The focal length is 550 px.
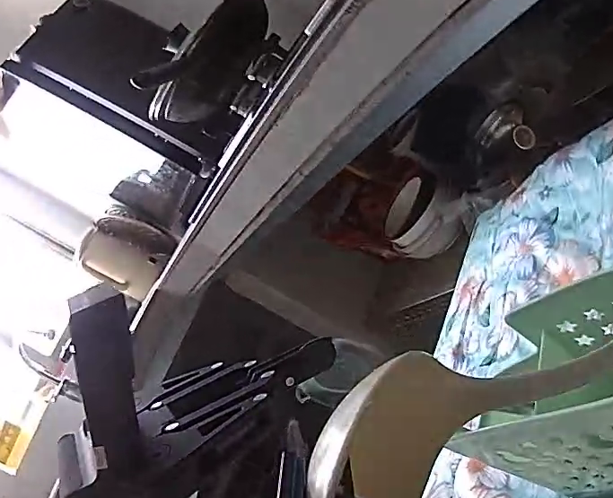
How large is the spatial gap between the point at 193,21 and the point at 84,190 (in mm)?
792

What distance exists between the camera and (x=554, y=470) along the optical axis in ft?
0.90

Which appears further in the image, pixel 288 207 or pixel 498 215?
pixel 288 207

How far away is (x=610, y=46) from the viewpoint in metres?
0.64

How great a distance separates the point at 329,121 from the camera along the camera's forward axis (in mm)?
565

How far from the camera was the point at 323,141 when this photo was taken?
59.7cm

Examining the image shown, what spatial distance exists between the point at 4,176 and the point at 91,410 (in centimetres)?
186.0

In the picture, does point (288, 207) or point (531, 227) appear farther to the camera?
point (288, 207)

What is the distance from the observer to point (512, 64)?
0.84m

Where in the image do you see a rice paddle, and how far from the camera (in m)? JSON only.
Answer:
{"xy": [433, 397], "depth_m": 0.140}

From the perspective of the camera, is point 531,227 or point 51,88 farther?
point 51,88

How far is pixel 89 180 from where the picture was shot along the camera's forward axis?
1.77m

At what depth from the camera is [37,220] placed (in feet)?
5.86

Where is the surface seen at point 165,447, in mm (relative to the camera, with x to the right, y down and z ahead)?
(-69, 94, 249)

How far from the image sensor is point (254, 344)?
1.74 meters

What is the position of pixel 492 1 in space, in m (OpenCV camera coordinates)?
(0.138, -0.192, 0.373)

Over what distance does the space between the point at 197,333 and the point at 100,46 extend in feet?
2.64

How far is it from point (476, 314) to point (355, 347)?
694 millimetres
